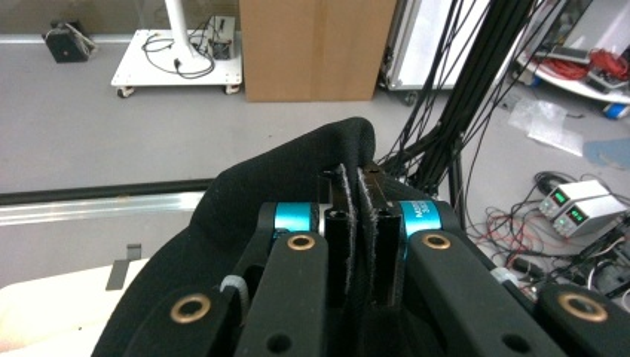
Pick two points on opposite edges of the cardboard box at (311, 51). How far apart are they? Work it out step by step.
Actual size ≈ 72.8 cm
Edge pixels: (242, 51), (382, 51)
Apparent size = 382 − 242 = 140 px
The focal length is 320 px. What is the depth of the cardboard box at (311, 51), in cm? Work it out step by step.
Depth = focal length × actual size / apparent size = 320 × 72.8 / 140 = 166.4 cm
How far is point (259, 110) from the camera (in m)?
1.761
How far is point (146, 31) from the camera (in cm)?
209.3
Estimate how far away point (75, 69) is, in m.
1.865
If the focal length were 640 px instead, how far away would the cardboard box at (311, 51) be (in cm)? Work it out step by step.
Depth = focal length × actual size / apparent size = 640 × 72.8 / 140 = 332.8 cm
